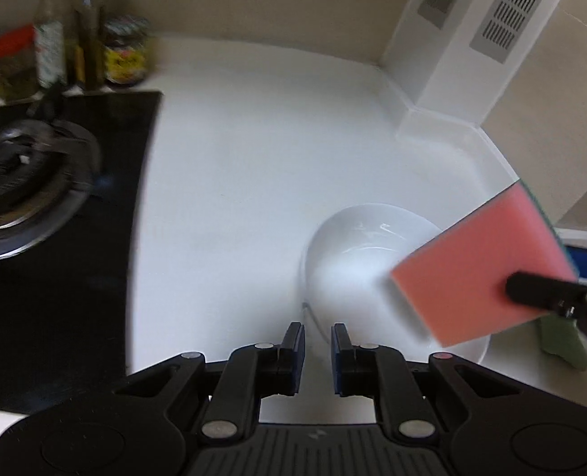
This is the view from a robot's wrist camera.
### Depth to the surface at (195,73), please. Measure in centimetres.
Roughly 48.7 cm.

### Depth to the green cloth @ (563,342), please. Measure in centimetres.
Roughly 30.4 cm.

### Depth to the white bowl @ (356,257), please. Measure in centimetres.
Roughly 28.0 cm.

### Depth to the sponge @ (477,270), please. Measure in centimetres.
Roughly 17.7 cm.

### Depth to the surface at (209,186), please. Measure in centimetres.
Roughly 34.5 cm.

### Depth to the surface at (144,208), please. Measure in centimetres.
Roughly 30.7 cm.

